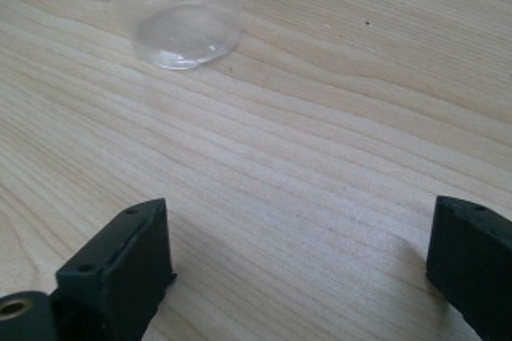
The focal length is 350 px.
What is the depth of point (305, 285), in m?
0.101
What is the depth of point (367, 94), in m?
0.137
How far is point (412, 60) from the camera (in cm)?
14.6
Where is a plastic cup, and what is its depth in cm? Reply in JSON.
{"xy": [184, 32], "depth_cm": 15.4}
